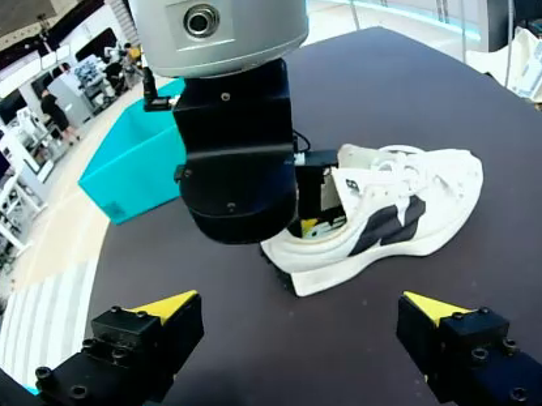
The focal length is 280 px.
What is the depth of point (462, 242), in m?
0.290
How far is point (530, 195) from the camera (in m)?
0.293
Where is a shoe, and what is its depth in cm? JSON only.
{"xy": [406, 197], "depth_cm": 26.7}
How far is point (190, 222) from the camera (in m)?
0.456
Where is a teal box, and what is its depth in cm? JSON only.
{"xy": [128, 175], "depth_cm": 45.0}
